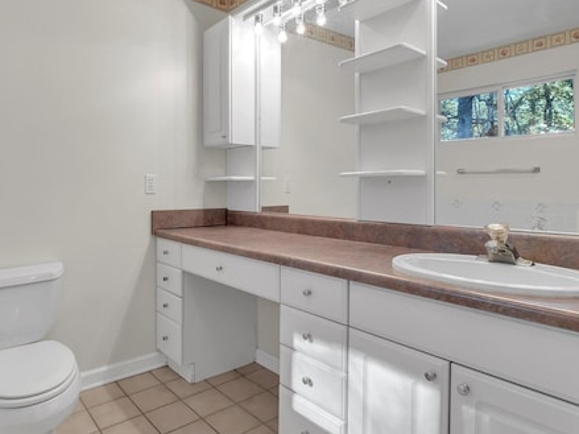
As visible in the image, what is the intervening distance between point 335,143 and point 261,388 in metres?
1.36

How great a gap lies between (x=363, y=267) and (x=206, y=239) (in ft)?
2.95

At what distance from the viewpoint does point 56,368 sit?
136 cm

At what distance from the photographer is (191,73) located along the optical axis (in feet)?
7.74

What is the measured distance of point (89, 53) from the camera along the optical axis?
1.92 meters

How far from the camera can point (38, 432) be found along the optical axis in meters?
1.23

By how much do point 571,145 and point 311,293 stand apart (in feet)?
3.08

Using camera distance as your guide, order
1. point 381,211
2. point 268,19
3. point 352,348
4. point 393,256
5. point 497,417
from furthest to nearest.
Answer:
point 268,19 → point 381,211 → point 393,256 → point 352,348 → point 497,417

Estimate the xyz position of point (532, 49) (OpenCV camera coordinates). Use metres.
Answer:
(0.80, -0.56, 1.36)

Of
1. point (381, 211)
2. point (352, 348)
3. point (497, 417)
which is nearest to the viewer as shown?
point (497, 417)

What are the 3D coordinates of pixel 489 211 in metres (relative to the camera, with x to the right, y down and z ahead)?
(0.70, -0.02, 1.47)

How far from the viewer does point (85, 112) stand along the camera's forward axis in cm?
193

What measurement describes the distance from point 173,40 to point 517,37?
70.1 inches

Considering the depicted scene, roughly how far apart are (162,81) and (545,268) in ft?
6.71

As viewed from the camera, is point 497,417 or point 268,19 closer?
point 497,417

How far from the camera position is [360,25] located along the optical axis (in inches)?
69.3

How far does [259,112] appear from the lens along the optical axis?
2.33 m

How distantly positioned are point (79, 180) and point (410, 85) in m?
1.67

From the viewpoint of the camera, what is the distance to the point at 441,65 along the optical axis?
5.14 ft

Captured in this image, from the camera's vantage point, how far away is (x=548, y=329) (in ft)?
2.97

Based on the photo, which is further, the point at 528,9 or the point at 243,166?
the point at 243,166

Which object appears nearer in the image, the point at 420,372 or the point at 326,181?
the point at 420,372

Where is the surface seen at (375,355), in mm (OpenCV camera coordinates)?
(248, 411, 1213)
